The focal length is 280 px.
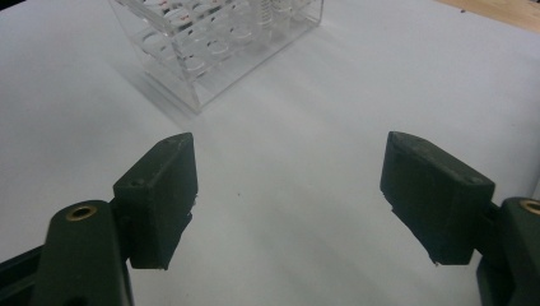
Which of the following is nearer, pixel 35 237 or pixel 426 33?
pixel 35 237

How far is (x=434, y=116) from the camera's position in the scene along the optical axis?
204 millimetres

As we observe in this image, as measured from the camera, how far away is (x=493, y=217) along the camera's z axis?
0.07 meters

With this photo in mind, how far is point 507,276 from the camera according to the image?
0.06 m

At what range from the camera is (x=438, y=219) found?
3.05 inches

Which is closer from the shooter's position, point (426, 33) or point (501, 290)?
point (501, 290)

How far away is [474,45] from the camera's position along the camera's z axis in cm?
24.4

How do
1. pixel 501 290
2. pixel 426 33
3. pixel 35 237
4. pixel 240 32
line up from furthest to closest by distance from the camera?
pixel 426 33 → pixel 240 32 → pixel 35 237 → pixel 501 290

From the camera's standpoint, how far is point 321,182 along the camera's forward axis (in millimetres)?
179

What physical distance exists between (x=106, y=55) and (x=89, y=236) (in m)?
0.26

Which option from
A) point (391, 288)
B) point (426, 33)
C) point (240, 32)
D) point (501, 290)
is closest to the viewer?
point (501, 290)

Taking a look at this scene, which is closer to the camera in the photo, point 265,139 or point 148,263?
point 148,263

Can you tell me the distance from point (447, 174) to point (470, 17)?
279 mm

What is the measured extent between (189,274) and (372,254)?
10.2 centimetres

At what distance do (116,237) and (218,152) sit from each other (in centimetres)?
13.6

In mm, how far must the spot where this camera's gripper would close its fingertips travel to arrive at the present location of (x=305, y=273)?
71

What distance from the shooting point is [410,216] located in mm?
88

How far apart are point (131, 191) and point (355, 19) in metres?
0.28

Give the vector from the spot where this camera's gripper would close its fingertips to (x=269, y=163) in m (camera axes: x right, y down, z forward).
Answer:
(-0.009, 0.001, 0.076)

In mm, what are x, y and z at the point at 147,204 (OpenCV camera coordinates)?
(-31, 13, 69)

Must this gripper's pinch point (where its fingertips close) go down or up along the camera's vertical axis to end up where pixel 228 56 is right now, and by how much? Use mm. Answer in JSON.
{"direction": "up", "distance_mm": 79}

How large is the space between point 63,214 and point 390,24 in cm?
29.5

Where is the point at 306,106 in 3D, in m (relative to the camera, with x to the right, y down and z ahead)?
(0.028, -0.036, 0.215)

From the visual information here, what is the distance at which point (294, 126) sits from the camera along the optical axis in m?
0.20

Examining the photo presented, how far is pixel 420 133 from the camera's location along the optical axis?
19.6 centimetres

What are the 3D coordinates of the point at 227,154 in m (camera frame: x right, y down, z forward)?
(-0.030, 0.001, 0.194)

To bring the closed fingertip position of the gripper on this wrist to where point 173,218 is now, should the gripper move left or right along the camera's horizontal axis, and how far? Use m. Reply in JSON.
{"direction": "left", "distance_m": 0.037}
